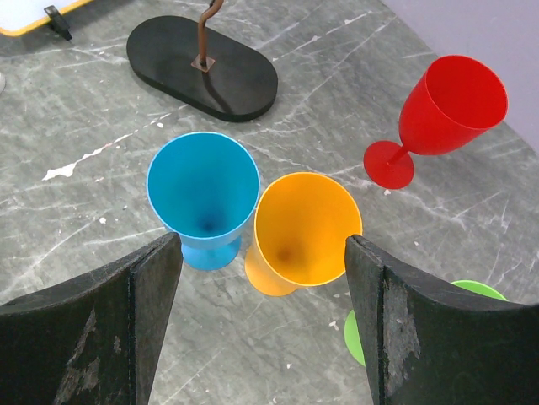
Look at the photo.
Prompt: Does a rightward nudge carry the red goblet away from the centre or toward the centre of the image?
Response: away from the centre

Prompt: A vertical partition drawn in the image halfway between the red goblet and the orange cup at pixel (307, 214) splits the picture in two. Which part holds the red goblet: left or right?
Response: right

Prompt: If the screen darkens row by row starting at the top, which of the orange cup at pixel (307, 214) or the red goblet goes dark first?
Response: the red goblet

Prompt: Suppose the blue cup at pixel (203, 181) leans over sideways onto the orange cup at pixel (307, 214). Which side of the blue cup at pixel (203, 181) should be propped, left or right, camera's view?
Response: right

